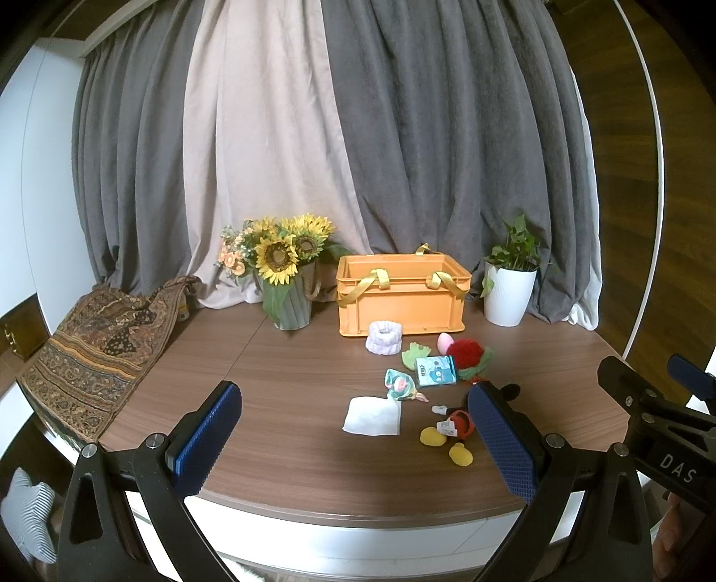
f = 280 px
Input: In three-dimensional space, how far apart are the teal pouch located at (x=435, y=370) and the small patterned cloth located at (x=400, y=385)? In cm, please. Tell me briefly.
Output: About 7.5 cm apart.
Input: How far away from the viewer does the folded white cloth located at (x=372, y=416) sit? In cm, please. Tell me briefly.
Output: I'd say 39.8 cm.
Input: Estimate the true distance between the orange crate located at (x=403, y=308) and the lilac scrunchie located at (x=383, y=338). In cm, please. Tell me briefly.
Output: Estimated: 9.7 cm.
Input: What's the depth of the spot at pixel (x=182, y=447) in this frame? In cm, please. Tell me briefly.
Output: It's 6.0 cm away.
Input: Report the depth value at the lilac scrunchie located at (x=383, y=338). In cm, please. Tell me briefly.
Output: 52.5 cm from the camera.
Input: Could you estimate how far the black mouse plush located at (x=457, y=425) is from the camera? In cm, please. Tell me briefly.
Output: It's roughly 33.0 cm from the lens.
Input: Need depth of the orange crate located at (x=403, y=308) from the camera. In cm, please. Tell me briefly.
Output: The orange crate located at (x=403, y=308) sits about 58.7 cm away.
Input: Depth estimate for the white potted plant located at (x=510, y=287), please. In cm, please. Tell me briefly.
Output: Roughly 57.1 cm.
